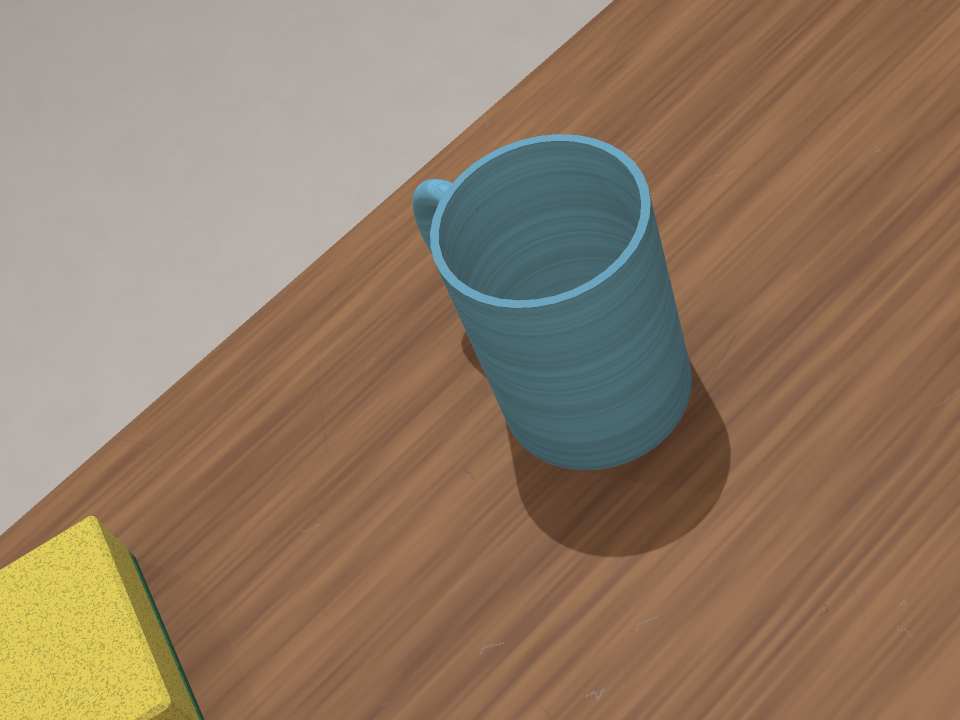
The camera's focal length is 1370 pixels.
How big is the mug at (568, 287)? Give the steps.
Actual size: about 12.3 cm
Endpoints: (506, 145), (642, 454)
Apparent size = sqrt((642 - 506)^2 + (454 - 145)^2) = 338 px
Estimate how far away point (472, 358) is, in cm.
54.5
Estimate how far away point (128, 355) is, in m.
1.720
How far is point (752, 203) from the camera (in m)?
0.554
